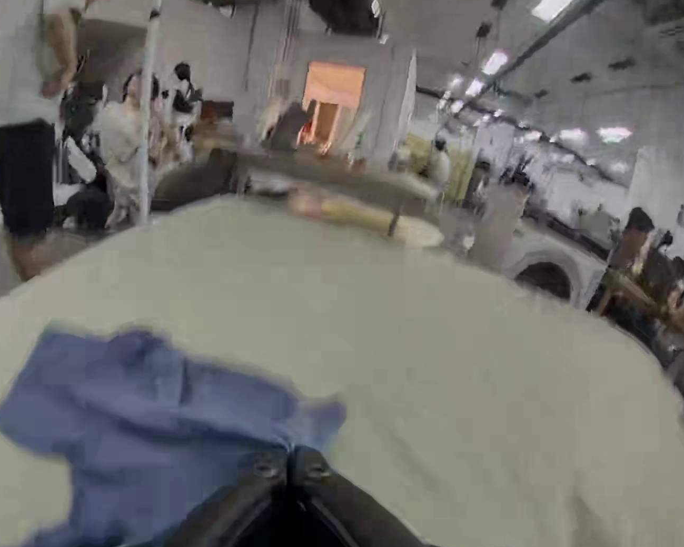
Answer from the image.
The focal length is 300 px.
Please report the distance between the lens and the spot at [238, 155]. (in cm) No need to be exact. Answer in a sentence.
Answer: By my estimate, the spot at [238, 155] is 125 centimeters from the camera.
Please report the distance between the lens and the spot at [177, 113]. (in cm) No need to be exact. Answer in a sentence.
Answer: By my estimate, the spot at [177, 113] is 269 centimeters from the camera.
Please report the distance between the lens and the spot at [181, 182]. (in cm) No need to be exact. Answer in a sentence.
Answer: By my estimate, the spot at [181, 182] is 126 centimeters from the camera.
